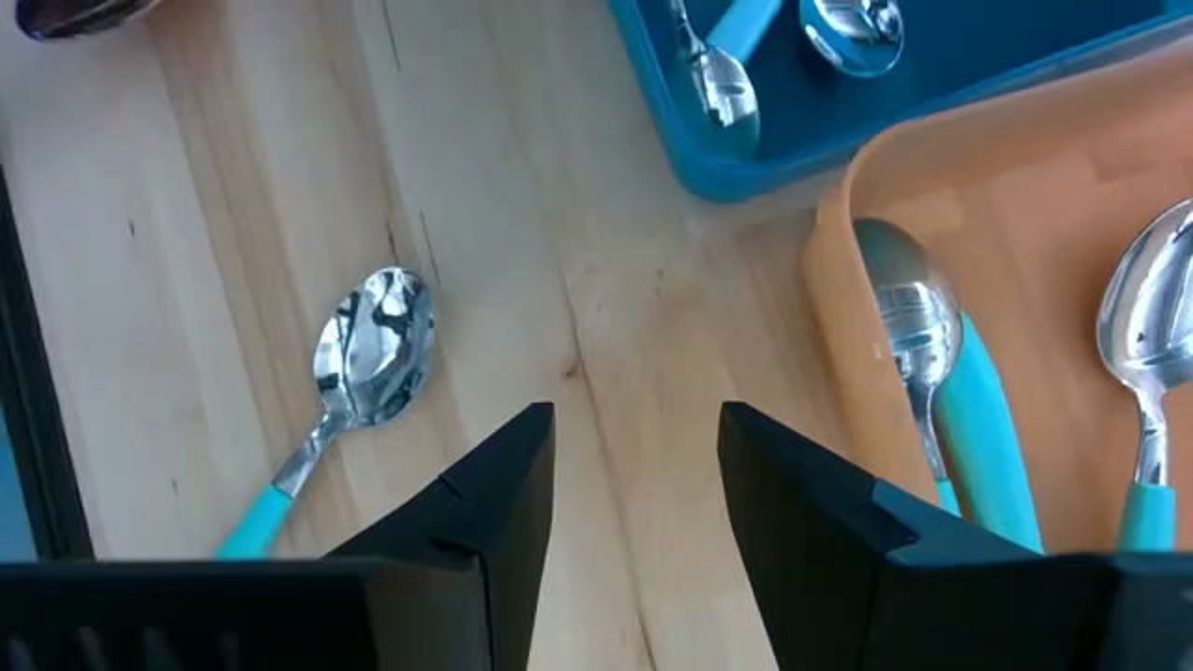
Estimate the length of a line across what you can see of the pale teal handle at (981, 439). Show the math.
Actual size ≈ 2.0 cm
Endpoints: (949, 450), (1015, 429)
Apparent size = sqrt((1015 - 949)^2 + (450 - 429)^2) = 69 px
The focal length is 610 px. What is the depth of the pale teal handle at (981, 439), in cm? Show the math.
Depth = focal length * actual size / apparent size = 610 * 2.0 / 69 = 17.7 cm
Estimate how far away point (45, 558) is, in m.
0.208
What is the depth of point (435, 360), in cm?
20.5
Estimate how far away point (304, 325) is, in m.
0.207
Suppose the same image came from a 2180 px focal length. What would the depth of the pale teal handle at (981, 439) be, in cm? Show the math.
Depth = focal length * actual size / apparent size = 2180 * 2.0 / 69 = 63.2 cm
